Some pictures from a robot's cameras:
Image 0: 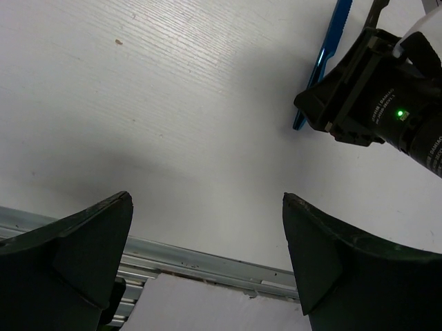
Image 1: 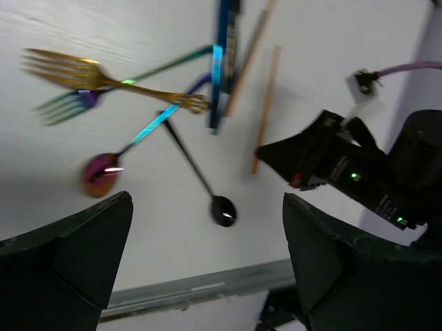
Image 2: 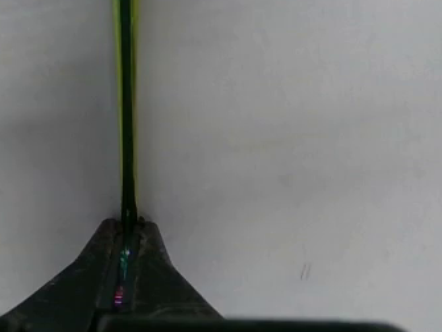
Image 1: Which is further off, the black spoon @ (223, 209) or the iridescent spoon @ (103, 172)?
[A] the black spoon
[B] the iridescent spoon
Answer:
A
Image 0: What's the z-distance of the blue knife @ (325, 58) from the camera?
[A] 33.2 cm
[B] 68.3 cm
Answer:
A
